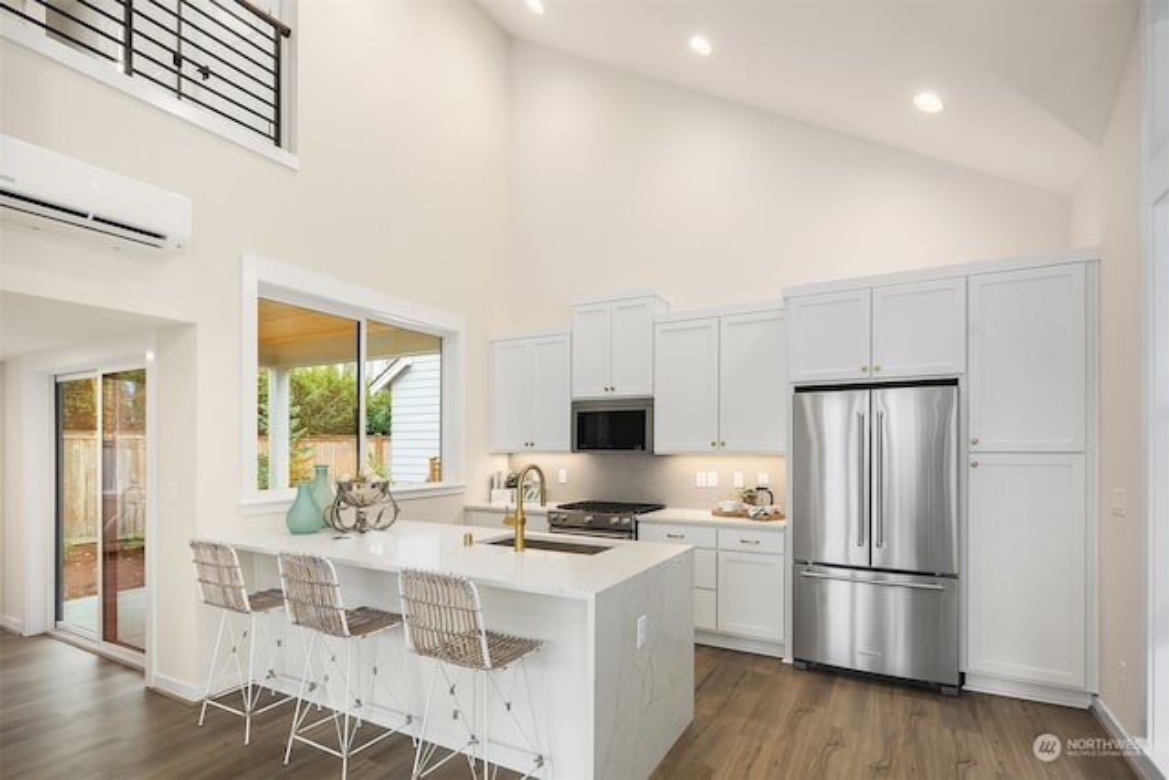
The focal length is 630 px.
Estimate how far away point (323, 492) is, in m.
3.85
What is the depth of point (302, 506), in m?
3.63
